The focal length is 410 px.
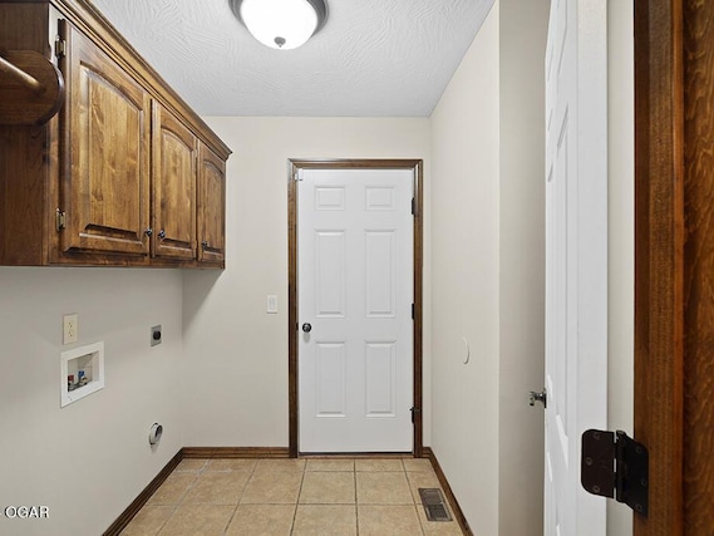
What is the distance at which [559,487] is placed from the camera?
919mm

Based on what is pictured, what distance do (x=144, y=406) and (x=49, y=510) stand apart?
811mm

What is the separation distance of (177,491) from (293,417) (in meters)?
0.83

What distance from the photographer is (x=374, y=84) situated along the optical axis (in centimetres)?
242

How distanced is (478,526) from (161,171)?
7.23 ft

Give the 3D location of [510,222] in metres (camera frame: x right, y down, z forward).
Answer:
(0.63, -0.19, 1.69)

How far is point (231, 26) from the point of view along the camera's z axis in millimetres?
1832

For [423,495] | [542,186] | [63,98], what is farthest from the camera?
[423,495]

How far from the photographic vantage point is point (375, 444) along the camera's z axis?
9.72ft

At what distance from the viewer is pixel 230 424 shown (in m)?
2.94

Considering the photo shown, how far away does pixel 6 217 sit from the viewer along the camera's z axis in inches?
46.7

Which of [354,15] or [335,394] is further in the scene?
[335,394]

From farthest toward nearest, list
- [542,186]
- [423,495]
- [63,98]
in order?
[423,495]
[542,186]
[63,98]

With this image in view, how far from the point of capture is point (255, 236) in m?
2.94

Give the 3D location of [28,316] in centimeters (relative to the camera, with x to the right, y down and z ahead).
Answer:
(-122, 18, 150)

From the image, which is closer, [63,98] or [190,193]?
[63,98]

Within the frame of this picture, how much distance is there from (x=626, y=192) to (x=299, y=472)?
104 inches

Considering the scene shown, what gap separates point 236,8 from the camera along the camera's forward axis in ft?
5.47

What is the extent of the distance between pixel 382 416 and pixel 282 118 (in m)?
2.28

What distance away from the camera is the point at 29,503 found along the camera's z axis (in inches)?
59.4

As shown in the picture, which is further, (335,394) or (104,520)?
(335,394)

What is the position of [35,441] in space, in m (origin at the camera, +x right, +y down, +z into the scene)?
(-1.23, 0.67, 1.55)

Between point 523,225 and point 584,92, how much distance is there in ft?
3.59
